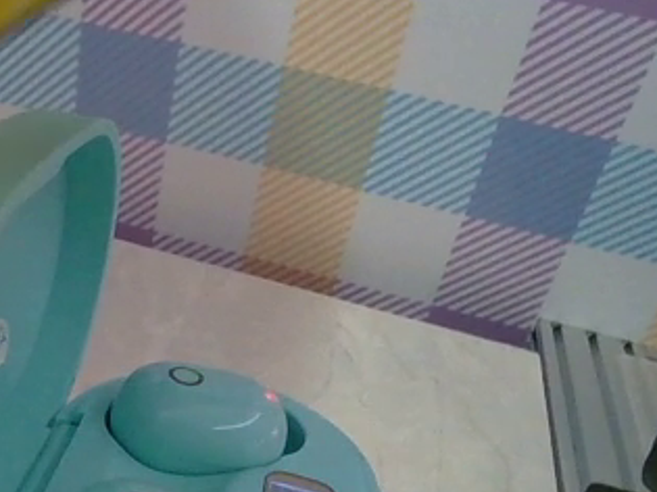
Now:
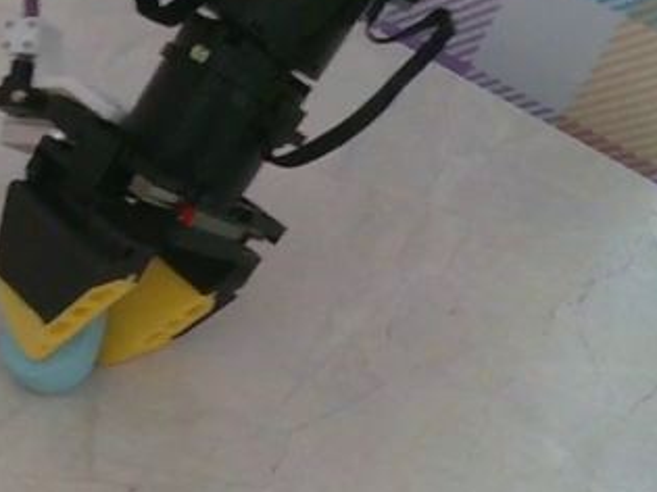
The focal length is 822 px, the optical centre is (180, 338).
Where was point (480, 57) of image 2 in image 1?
[160, 222]
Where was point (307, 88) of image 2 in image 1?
moved
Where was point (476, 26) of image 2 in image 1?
[147, 197]
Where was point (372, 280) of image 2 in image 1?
hidden
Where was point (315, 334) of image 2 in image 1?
out of view
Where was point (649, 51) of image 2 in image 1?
[291, 189]
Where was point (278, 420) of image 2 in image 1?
out of view
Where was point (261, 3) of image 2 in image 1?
moved
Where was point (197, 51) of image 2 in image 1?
moved
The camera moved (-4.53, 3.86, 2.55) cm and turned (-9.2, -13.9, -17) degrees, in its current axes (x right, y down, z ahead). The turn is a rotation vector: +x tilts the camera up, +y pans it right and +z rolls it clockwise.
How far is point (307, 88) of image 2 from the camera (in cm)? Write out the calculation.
Same point in image 1: it moved, so can't triangulate
Depth: about 32.0 cm
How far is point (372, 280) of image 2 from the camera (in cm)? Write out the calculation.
Same point in image 1: hidden, so can't triangulate
Depth: about 46.3 cm
